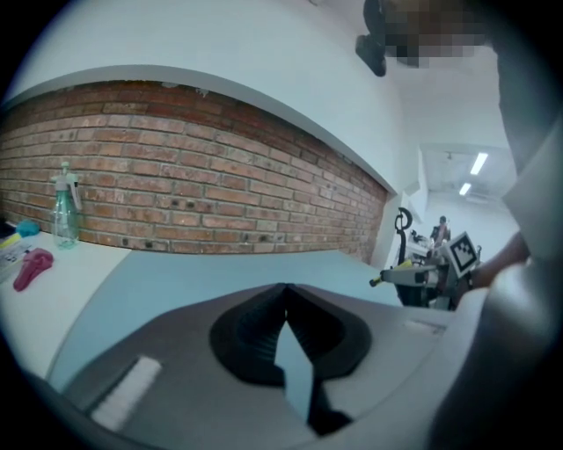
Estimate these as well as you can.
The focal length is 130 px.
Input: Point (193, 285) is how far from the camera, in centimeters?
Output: 32.9 centimeters.
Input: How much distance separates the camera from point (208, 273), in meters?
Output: 0.402 meters.
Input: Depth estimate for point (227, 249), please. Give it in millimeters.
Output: 560 millimeters.
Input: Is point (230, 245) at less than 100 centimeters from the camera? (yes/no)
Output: Yes.
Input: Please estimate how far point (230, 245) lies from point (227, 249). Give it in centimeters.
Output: 2.0 centimeters.
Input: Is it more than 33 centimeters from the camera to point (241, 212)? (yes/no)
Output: Yes.
